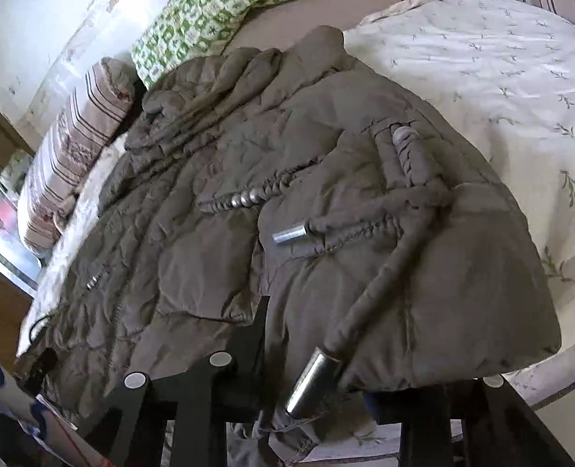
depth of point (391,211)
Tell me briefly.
Roughly 3.6 inches.

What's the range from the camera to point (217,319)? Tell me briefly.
Maybe 6.1 inches.

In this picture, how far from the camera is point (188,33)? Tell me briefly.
Depth: 21.2 inches.

